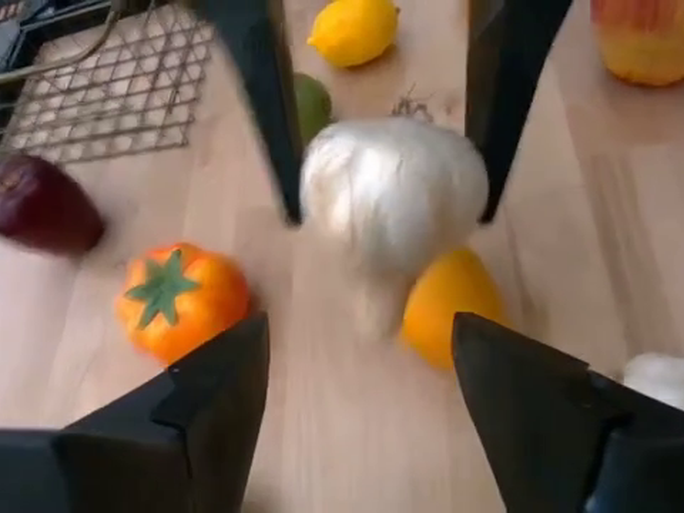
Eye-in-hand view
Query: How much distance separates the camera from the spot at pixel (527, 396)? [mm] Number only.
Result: 76
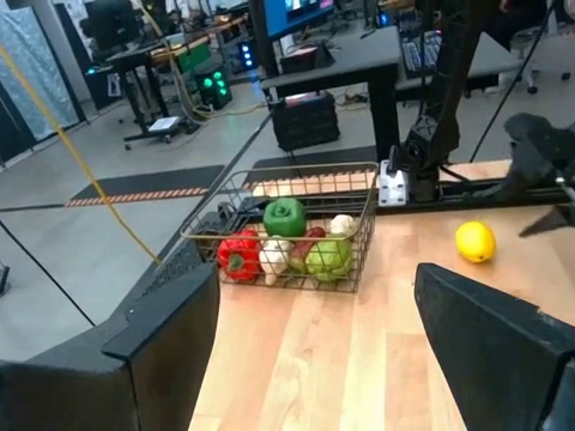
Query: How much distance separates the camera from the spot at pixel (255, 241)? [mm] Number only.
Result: 653
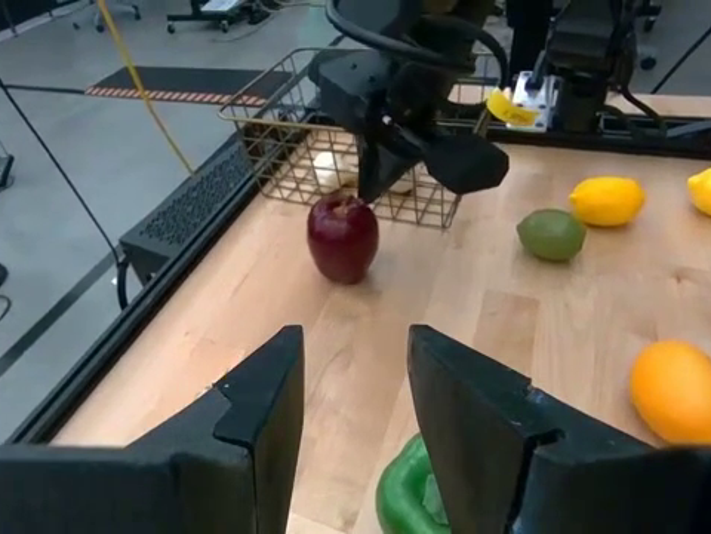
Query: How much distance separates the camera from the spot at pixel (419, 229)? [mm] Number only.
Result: 541
